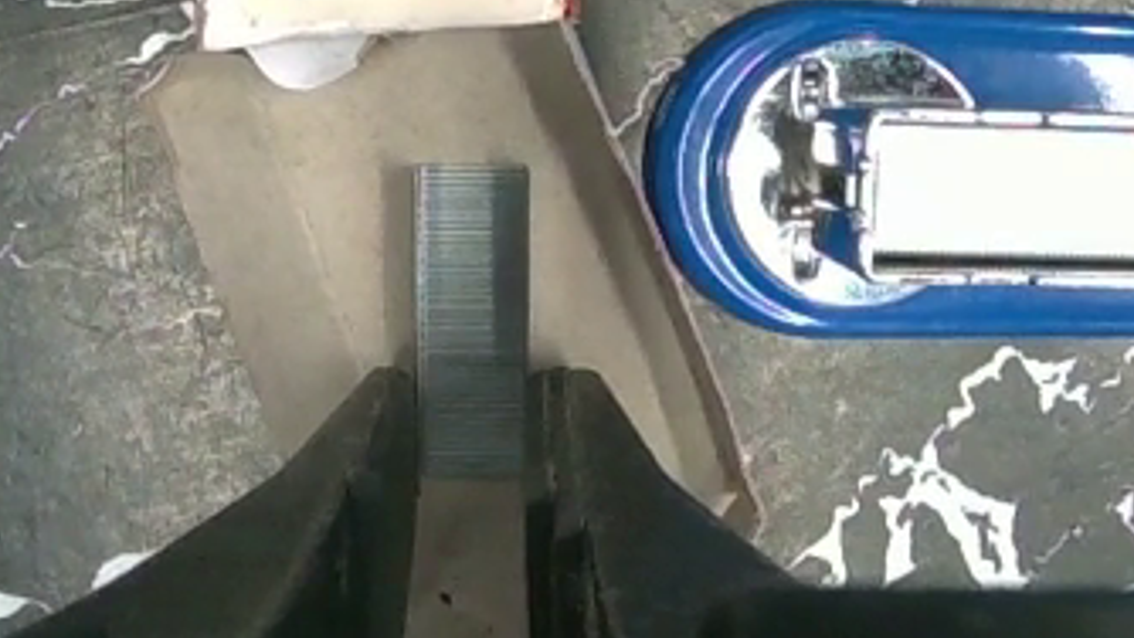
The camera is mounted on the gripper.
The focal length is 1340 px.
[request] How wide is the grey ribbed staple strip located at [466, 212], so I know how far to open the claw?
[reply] 1.3 centimeters
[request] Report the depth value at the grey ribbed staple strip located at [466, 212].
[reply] 15.0 centimeters
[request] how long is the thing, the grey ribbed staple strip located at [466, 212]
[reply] 3.6 centimeters
